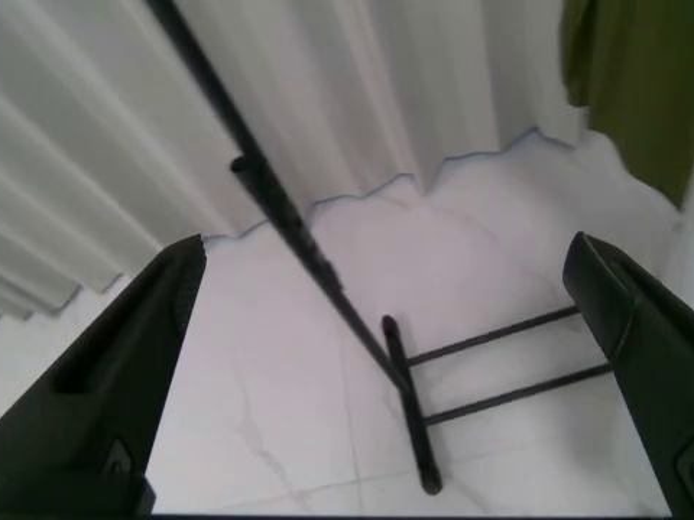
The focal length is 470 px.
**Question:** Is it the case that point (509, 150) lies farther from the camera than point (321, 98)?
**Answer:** yes

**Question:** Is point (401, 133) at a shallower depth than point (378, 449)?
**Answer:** no

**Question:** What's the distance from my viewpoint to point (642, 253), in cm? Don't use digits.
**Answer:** one hundred nine centimetres

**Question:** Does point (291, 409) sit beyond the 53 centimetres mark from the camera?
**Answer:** yes

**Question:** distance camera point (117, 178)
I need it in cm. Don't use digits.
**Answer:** one hundred twenty-eight centimetres

